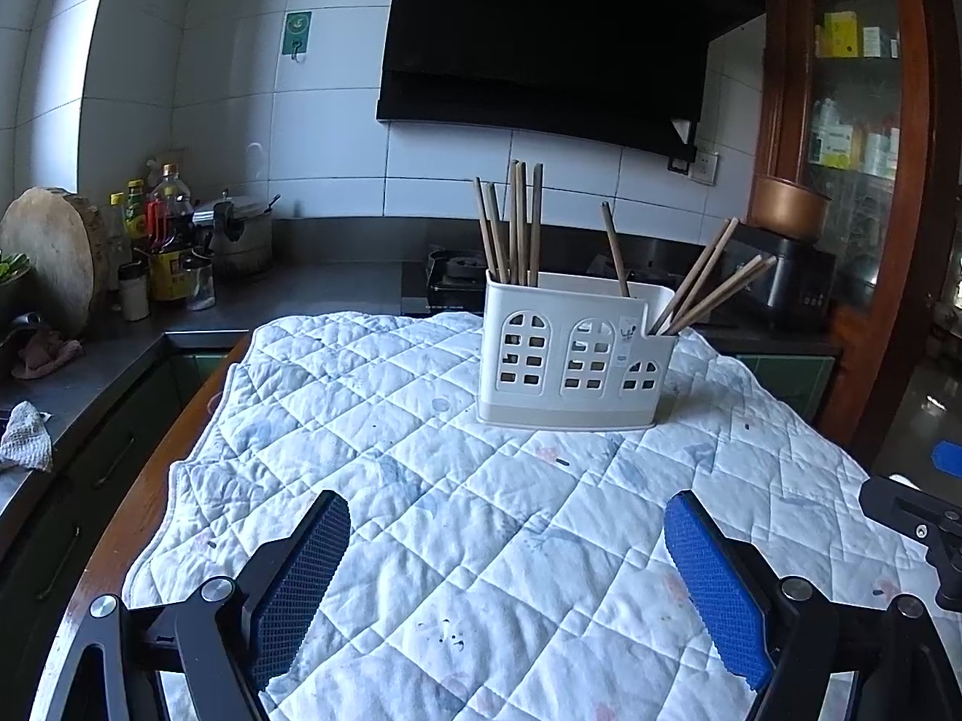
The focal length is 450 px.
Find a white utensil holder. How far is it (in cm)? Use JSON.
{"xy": [568, 352], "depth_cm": 41.2}
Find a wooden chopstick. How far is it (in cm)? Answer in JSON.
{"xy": [617, 256], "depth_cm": 37.0}
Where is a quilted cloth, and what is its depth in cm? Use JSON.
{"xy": [507, 671], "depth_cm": 21.0}
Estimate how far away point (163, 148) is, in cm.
82.7
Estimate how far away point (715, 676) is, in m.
0.203
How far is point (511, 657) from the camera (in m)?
0.218
